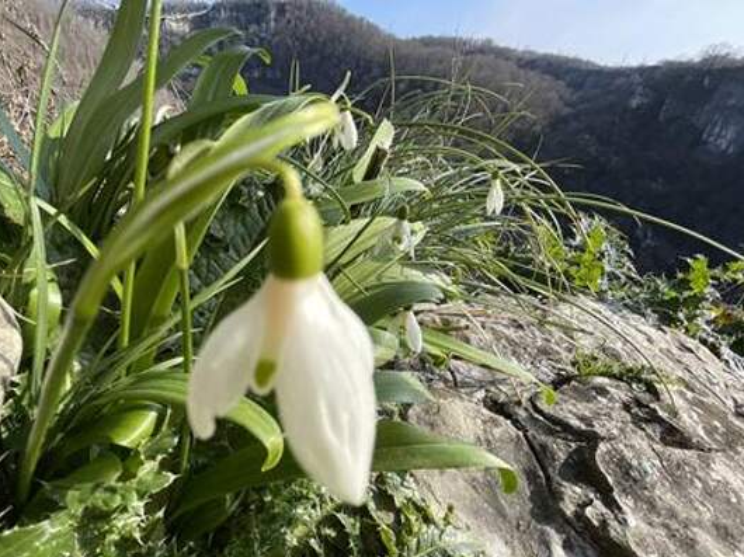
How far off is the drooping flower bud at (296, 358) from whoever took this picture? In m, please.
0.127 m, roughly.
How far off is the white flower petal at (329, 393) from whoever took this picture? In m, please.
0.126 m, roughly.
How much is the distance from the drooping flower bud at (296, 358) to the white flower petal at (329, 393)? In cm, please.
roughly 0.6 cm
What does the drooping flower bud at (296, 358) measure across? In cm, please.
Around 2.1 cm, I'd say.
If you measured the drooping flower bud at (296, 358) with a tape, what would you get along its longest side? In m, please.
I'd guess 0.035 m.
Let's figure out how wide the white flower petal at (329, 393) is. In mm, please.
I'd put it at 11 mm.
